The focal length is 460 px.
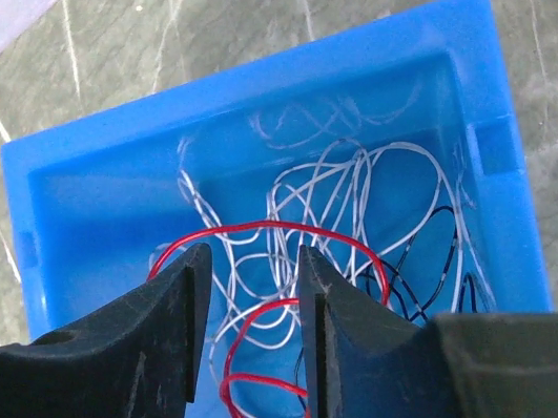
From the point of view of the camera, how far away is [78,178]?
0.159 m

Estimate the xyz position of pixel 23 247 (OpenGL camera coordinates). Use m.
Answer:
(-0.084, -0.013, -0.148)

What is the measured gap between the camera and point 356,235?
0.712ft

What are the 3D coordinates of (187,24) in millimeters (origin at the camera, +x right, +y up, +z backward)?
(-51, 103, -251)

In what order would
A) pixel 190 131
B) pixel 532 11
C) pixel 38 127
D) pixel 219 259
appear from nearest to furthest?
pixel 190 131 → pixel 532 11 → pixel 219 259 → pixel 38 127

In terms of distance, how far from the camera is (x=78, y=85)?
0.278 m

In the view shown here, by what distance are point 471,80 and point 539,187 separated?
0.119 metres

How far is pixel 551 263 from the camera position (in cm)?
19.7

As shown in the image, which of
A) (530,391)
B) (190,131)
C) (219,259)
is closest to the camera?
(530,391)

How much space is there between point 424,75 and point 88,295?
13.0 centimetres

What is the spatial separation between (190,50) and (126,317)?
199 millimetres

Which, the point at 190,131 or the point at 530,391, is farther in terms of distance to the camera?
the point at 190,131

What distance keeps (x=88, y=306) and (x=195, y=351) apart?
65mm

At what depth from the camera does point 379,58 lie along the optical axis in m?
0.110

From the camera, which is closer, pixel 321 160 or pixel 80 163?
pixel 80 163

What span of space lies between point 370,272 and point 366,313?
5.18 inches

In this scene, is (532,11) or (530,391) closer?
(530,391)

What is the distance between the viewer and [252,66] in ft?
0.393

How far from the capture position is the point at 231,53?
0.243m

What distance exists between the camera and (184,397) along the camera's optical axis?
0.101 metres

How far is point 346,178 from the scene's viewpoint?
21.9 cm

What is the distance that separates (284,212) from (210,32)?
10.7 centimetres

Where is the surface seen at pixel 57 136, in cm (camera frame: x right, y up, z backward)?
(-7.0, 2.3, -14.1)
